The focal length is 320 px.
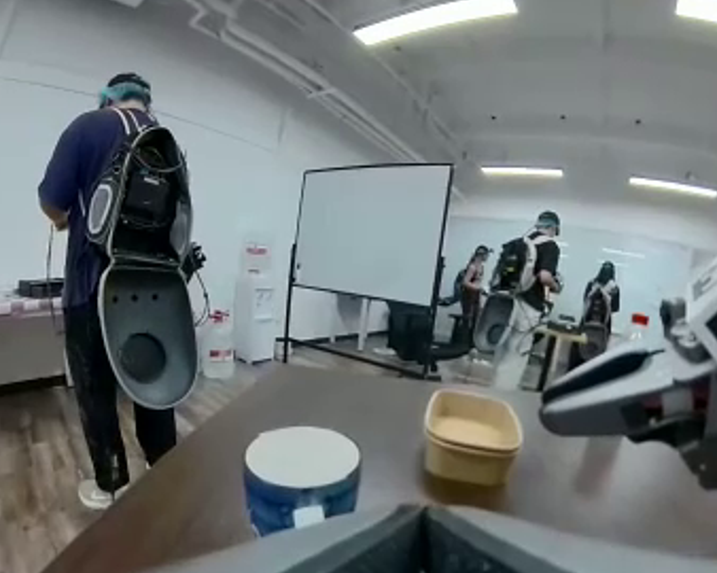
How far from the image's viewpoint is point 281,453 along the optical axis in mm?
194

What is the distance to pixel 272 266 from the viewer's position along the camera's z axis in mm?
3475

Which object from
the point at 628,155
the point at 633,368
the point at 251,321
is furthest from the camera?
the point at 628,155

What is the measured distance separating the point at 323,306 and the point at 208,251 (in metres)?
1.713

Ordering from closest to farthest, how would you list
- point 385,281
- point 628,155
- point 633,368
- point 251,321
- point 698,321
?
point 698,321, point 633,368, point 385,281, point 251,321, point 628,155

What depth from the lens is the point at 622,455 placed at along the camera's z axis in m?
0.354

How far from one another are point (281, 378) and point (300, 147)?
382.6cm

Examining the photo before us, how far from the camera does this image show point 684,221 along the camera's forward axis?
384.3cm

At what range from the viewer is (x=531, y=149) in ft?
17.650

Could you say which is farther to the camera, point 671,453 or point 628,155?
point 628,155

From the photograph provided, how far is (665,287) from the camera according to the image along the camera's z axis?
391.9 centimetres

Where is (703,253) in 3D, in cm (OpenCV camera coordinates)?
(564.9, -87.5, 360.8)

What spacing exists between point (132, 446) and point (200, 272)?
183.1 cm

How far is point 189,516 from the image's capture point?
0.736ft

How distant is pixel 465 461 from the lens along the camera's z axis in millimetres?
302

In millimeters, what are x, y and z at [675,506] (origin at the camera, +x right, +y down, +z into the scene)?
(388, 258, 216)

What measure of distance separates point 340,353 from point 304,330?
6.014 ft

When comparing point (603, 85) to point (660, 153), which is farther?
point (660, 153)

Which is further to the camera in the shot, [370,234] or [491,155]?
[491,155]

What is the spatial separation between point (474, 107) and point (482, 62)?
1.165 metres

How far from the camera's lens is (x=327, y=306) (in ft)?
14.529

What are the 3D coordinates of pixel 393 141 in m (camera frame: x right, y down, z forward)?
(0.435, -2.012, 4.341)

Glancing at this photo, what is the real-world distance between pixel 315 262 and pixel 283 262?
1.415m
